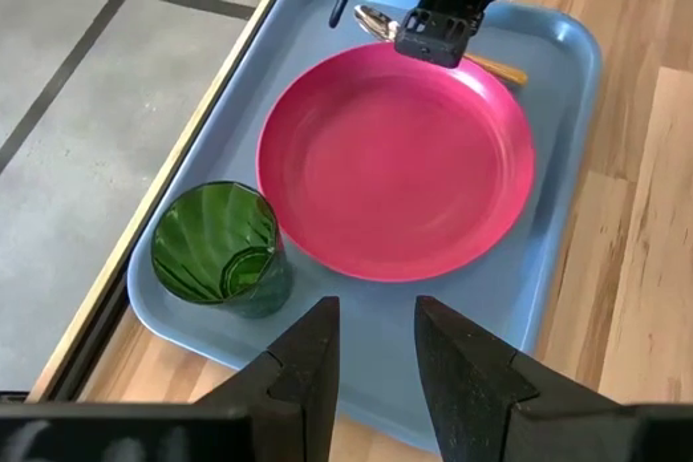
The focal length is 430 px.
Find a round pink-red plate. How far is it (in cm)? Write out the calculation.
Location: (397, 150)
Endpoints: (260, 137), (528, 193)
Size in the image = √((528 − 260)² + (193 − 137)²) = 274 px
Real size ≈ 24.8 cm
Depth = focal length × real size / size in the image = 430 × 24.8 / 274 = 38.9 cm
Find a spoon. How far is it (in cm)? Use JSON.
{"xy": [380, 25], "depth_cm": 46.5}
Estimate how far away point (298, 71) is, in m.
0.479
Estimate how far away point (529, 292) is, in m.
0.358
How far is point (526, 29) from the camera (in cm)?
46.9
